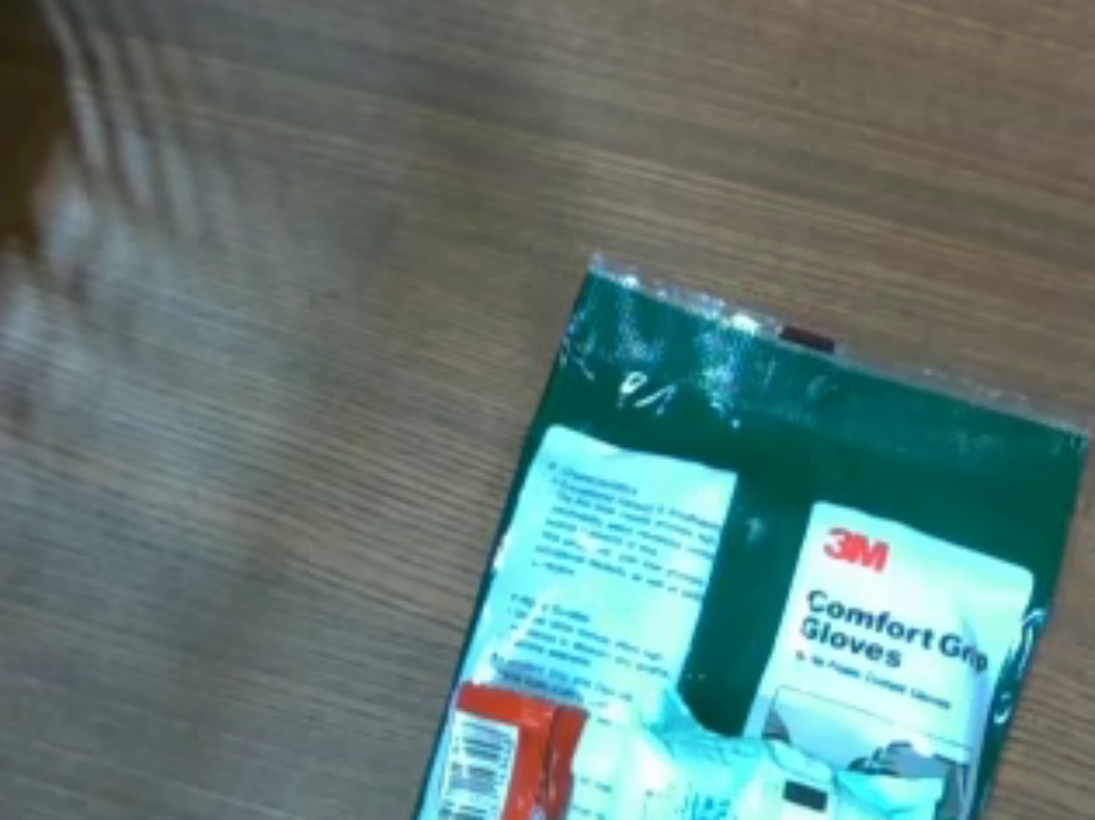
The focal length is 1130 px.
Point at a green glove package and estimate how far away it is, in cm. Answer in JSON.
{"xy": [769, 581], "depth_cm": 29.2}
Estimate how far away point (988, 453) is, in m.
0.30
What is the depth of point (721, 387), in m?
0.30
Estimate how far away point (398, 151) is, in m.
0.32
